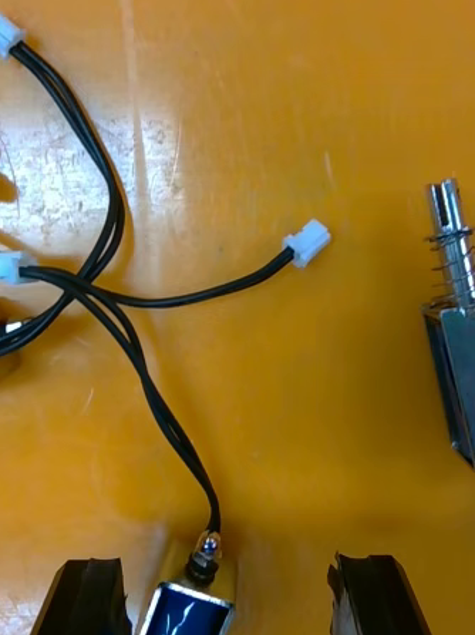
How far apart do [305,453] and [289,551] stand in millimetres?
22

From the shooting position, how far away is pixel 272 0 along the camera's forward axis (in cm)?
10.3

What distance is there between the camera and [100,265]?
104 millimetres

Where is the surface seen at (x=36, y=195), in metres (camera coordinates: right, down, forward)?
(-0.040, -0.024, 0.109)

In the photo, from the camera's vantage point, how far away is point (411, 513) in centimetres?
11.7

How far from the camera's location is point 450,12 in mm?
103

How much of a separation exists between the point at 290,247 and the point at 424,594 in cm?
8.0

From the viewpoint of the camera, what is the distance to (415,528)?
0.117 m

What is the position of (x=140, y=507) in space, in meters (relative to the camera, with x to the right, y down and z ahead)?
(-0.021, 0.040, 0.118)

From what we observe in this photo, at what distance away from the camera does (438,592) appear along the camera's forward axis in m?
0.119

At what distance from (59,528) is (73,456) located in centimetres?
1.7

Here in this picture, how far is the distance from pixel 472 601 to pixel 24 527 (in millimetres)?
97

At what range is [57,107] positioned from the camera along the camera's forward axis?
107 millimetres

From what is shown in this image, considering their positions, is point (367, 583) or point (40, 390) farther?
point (40, 390)

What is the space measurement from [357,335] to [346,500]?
0.035 m

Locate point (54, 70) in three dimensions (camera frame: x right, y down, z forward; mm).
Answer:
(-35, -47, 105)

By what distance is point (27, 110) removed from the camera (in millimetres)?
107

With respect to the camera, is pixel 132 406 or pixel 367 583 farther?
pixel 132 406

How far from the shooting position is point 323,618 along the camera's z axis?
121 millimetres
